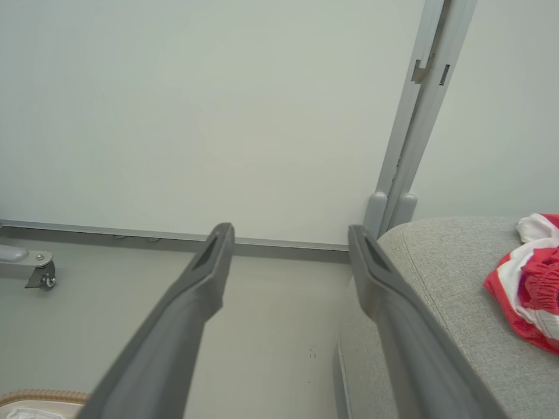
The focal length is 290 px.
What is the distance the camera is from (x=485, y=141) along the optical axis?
0.565m

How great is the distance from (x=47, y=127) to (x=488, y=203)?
0.970 meters

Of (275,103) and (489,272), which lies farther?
(275,103)

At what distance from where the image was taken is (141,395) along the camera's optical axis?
54 mm

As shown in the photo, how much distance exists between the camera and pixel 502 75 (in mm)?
501

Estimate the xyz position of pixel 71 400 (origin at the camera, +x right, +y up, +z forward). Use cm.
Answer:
(-25.1, -23.2, 33.4)

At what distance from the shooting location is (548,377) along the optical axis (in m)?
0.191

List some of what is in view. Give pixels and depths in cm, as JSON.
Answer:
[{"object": "cushion", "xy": [452, 273], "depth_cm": 28.5}, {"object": "metal post", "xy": [408, 134], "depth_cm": 57.2}]

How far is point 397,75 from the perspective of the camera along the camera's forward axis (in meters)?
0.513

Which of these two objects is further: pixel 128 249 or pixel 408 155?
pixel 128 249

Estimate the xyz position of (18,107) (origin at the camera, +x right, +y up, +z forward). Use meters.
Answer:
(-0.529, 0.206, 0.557)

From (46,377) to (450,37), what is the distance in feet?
3.010

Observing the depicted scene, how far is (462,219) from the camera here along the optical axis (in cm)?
36.9

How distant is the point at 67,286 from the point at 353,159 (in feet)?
2.319

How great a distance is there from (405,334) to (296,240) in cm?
65.0

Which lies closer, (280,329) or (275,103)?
(275,103)

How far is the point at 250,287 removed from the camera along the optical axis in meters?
0.681

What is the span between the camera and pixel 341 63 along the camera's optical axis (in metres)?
0.504
